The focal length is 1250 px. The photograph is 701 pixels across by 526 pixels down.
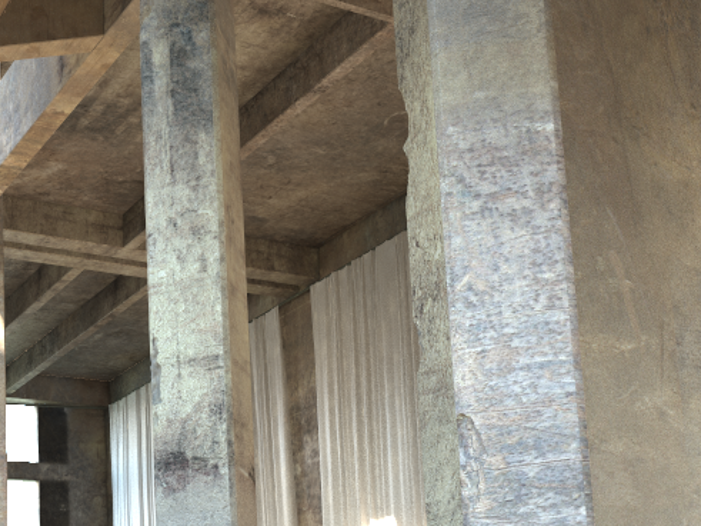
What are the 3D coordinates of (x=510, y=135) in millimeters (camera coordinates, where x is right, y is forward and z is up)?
(417, 3472, 324)

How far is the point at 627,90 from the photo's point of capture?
489cm

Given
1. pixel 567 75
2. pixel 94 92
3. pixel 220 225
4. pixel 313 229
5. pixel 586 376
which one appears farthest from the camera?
pixel 313 229

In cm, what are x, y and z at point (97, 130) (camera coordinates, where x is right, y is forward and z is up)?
(-339, 1734, 173)

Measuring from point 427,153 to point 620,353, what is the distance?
1058 mm

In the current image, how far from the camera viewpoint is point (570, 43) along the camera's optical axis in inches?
189

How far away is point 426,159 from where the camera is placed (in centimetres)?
489

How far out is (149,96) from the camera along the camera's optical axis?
5.27 meters

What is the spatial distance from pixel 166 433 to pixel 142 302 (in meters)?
19.4

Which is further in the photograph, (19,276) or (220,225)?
(19,276)

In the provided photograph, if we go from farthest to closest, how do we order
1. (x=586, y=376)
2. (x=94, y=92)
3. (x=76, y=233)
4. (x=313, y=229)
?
(x=313, y=229), (x=76, y=233), (x=94, y=92), (x=586, y=376)

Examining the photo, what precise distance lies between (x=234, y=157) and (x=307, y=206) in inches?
587

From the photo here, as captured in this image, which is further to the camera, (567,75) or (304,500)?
(304,500)

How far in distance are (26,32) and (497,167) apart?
5293mm

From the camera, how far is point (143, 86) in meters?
5.29

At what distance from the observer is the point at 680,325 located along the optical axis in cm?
468

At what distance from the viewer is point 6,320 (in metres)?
23.2

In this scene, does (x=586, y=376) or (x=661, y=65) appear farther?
(x=661, y=65)

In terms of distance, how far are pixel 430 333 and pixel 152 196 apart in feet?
4.19

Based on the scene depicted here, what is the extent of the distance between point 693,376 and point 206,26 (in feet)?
7.75

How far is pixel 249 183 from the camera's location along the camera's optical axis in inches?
758

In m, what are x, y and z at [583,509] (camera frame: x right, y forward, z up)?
(0.58, 3.11, -0.61)

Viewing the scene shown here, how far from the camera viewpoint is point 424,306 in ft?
15.6
